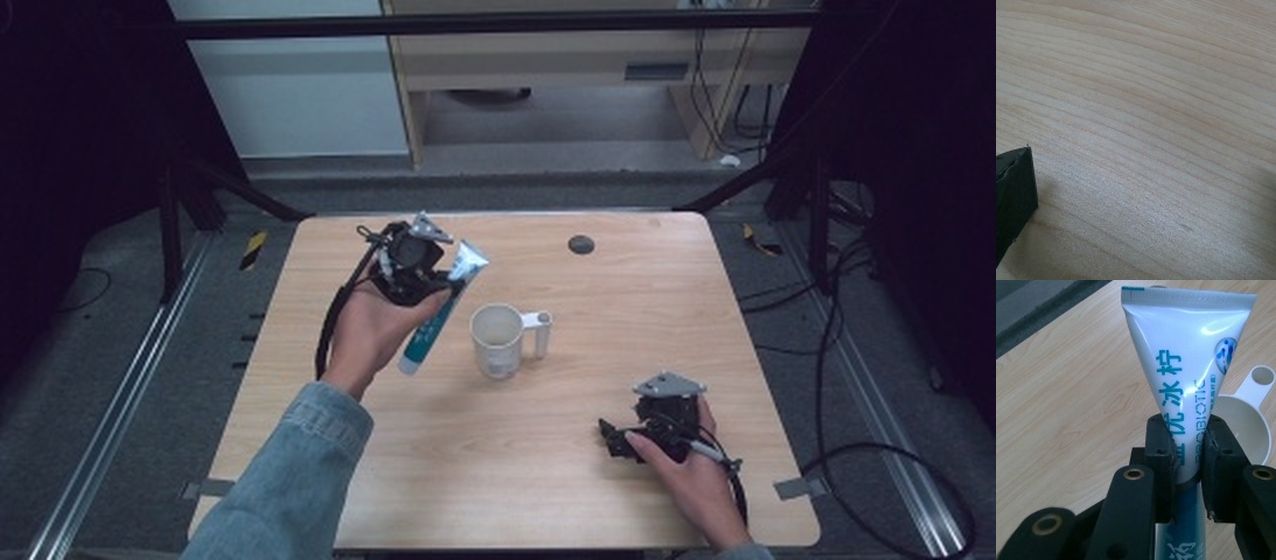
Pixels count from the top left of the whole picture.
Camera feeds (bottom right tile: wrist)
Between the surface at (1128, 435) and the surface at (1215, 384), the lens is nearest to the surface at (1215, 384).
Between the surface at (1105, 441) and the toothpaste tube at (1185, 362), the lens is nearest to the toothpaste tube at (1185, 362).
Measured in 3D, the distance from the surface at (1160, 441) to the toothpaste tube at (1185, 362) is 0.028 m.
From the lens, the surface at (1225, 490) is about 0.077 m away.
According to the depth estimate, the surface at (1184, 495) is 0.093 m from the camera.
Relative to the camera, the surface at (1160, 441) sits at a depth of 0.084 m.
